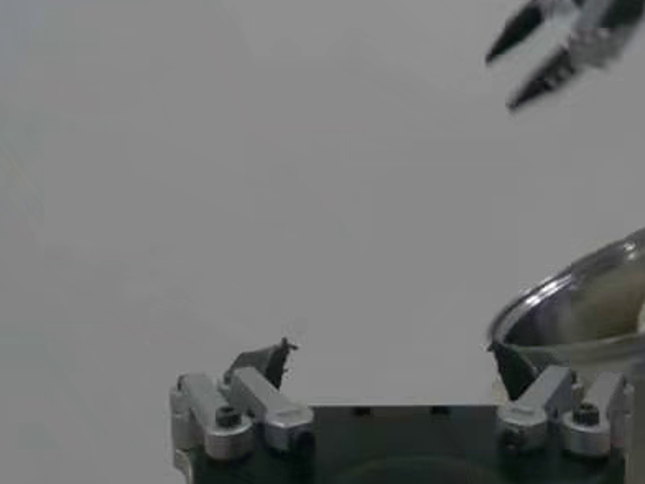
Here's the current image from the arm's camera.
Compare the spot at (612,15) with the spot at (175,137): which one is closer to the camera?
Should be the spot at (612,15).
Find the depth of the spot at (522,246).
Estimated at 63.1cm.
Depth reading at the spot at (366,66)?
Maybe 63.5cm.
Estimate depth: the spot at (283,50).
It's roughly 63.1cm from the lens.
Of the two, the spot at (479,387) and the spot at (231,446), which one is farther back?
I'd go with the spot at (479,387).
